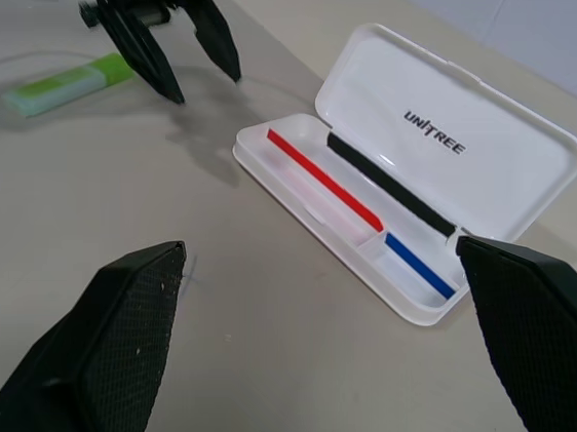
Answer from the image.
<question>How far apart are the spot at pixel (61, 126) and the spot at pixel (82, 115) in real space, point to point (mm)?</question>
<answer>21</answer>
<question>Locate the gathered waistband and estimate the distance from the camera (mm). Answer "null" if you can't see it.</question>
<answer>null</answer>
<question>Give a pixel on a highlighter, and its distance along the optical axis in mm. Answer "null" if you can't see it.</question>
<answer>(66, 87), 324 mm</answer>
<question>distance from the spot at pixel (367, 320) to the spot at pixel (50, 79) (mm)?</question>
<answer>304</answer>
